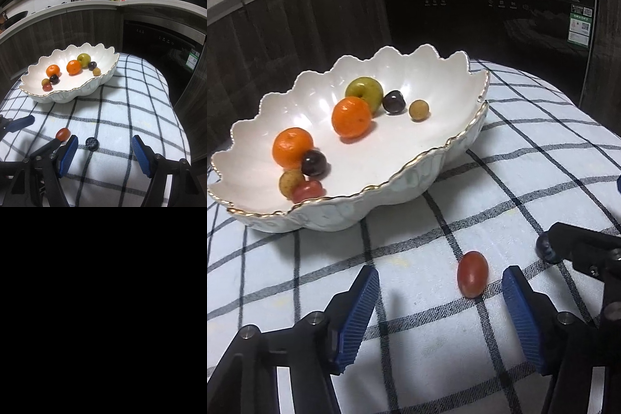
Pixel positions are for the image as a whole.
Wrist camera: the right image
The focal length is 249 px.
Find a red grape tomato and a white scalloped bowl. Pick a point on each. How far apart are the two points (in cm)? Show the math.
Red grape tomato: pixel (472, 274), depth ≈ 13.8 cm
White scalloped bowl: pixel (402, 178), depth ≈ 12.6 cm
Gap across the image ≈ 6.6 cm
Depth gap = 13.8 - 12.6 = 1.2 cm
Straight-line distance = √(gap across the image² + depth gap²) = √(6.6² + 1.2²) = 6.7 cm
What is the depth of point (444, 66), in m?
0.249
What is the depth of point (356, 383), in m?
0.110
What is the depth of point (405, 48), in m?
0.653
